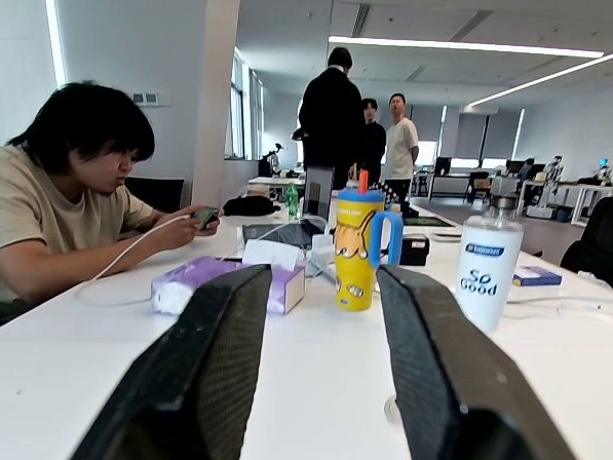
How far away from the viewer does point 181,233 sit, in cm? 77 centimeters
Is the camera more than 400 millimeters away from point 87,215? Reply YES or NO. YES
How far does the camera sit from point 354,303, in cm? 54 centimeters
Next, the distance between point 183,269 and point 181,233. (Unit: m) 0.25 meters
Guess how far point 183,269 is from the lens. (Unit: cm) 54 centimeters
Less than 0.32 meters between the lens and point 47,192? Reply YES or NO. NO
